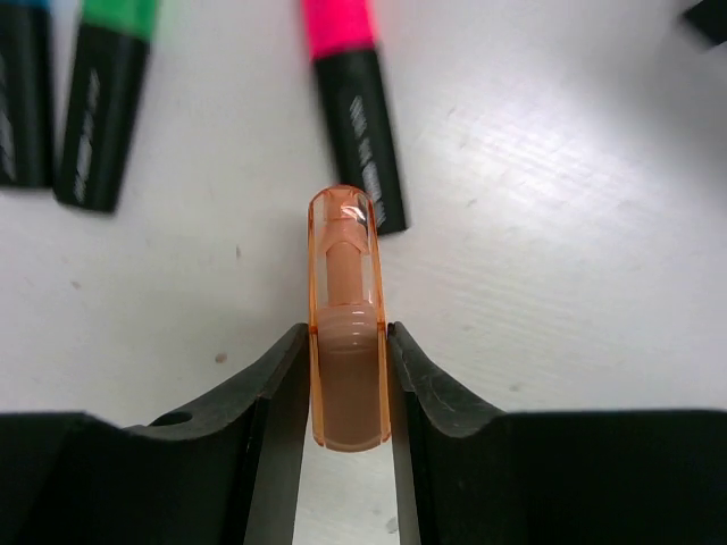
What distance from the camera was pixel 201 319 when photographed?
0.629ft

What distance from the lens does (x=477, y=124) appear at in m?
0.18

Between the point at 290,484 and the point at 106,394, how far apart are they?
138 mm

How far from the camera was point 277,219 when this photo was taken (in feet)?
0.62

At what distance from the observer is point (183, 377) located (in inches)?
7.64

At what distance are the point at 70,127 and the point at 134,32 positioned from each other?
44mm

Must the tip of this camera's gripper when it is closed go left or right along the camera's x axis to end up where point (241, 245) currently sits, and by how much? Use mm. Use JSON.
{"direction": "left", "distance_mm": 47}

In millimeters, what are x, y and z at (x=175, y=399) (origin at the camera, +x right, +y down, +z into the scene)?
(-83, 54, 195)

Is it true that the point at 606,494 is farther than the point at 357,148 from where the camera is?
No

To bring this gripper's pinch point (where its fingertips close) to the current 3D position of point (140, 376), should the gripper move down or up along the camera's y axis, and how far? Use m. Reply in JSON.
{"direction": "down", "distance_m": 0.025}

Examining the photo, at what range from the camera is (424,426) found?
2.60 inches

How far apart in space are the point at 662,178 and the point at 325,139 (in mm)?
142

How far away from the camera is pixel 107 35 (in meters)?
0.16

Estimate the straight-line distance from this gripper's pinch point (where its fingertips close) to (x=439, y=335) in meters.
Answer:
0.06

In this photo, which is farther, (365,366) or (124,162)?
(124,162)

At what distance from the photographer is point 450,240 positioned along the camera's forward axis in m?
0.19

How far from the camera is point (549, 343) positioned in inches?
7.61

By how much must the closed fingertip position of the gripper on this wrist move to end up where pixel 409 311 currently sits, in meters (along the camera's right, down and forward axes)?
(0.024, -0.004, 0.043)

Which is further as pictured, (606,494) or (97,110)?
(97,110)

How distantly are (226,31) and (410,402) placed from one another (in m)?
0.17

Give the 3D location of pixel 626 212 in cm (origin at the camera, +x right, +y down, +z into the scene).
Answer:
(11.0, -2.7, 18.8)

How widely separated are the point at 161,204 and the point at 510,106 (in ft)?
0.49

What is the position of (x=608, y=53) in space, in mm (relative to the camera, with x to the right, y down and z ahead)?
(99, -91, 182)

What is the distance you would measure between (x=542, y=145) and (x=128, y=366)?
199 millimetres

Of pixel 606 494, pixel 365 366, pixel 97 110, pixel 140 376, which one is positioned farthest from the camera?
pixel 140 376

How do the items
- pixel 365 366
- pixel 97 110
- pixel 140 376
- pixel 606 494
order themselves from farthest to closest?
pixel 140 376 → pixel 97 110 → pixel 365 366 → pixel 606 494

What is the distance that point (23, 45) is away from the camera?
167 mm
